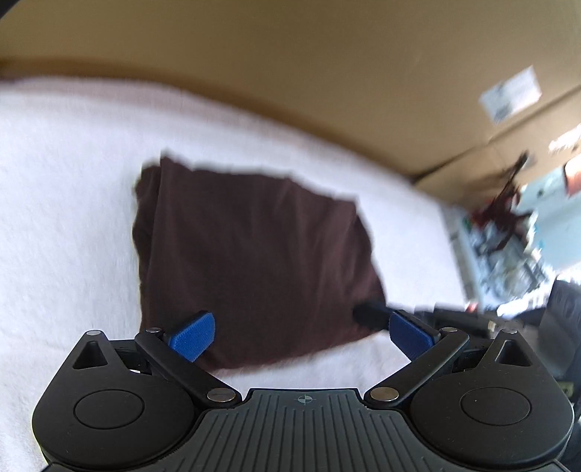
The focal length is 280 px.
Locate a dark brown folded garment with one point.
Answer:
(254,263)

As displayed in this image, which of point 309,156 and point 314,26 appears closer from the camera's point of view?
point 314,26

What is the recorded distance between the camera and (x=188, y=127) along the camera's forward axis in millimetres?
244

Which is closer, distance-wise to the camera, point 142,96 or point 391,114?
point 142,96

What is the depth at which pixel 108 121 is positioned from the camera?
197 millimetres

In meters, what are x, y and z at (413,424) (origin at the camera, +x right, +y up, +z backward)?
(0.028, -0.043, -0.048)

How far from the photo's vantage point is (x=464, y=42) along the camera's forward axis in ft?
0.630

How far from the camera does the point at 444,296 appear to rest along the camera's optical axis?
1.424ft

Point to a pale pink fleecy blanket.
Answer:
(61, 226)

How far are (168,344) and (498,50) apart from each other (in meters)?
0.380

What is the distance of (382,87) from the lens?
25.1cm

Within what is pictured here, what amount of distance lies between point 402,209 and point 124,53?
1.414 feet

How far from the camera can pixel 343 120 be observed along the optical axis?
304 mm

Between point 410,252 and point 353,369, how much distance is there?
237 mm

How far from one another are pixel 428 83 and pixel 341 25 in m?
0.119

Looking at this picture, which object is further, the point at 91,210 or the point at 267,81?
the point at 267,81

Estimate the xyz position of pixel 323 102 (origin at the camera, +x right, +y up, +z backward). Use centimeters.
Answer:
(3.5, 14.6, -27.6)

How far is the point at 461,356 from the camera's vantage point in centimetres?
7.8

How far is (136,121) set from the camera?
0.213 meters
